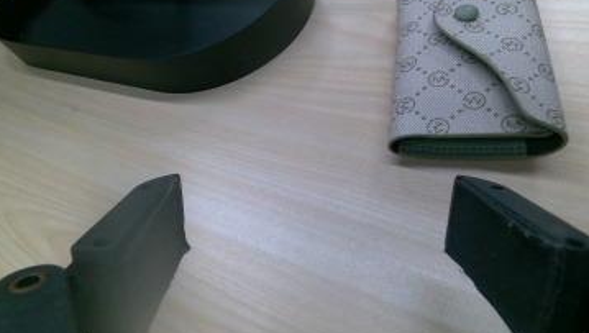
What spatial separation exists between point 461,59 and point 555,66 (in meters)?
0.052

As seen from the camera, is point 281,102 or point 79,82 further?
point 79,82

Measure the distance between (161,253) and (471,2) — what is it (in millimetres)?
174

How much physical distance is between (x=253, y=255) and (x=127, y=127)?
126 millimetres

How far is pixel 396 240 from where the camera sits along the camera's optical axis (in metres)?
0.147

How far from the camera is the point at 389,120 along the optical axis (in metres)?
0.165

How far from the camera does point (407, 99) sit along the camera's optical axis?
159mm

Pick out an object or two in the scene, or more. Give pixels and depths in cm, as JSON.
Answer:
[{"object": "pouch", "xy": [474, 66], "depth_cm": 15.6}]

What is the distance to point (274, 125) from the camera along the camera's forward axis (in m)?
0.194

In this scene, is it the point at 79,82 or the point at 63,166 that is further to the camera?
the point at 79,82

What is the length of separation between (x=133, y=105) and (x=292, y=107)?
11.1cm

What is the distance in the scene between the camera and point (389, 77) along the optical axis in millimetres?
193

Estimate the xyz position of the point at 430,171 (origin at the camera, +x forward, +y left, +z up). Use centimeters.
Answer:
(16.0, -6.0, -0.2)

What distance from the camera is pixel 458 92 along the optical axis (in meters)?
0.152

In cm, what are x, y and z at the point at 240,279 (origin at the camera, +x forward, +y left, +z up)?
(15.4, 2.4, -4.9)

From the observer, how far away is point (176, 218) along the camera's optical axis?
0.301 feet

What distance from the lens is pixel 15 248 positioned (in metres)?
0.192

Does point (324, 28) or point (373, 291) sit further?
point (324, 28)
